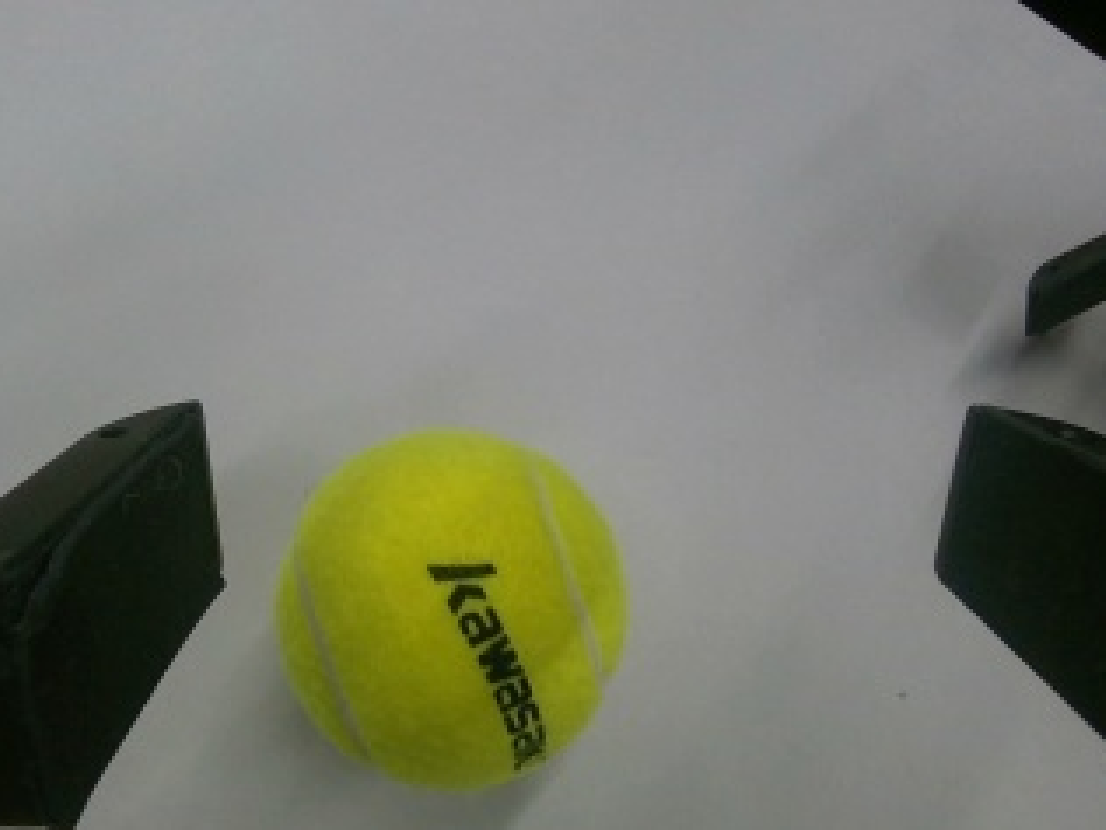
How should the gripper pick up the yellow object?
Center the jaws on either side of it and squeeze gently but firmly so it doesn't roll away.
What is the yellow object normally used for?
It is normally hit back and forth with rackets in a game of tennis.
How wide should I open the fingers to get around the ball @ (449, 614)?
0.059 m, roughly.
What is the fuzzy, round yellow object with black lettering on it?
A tennis ball
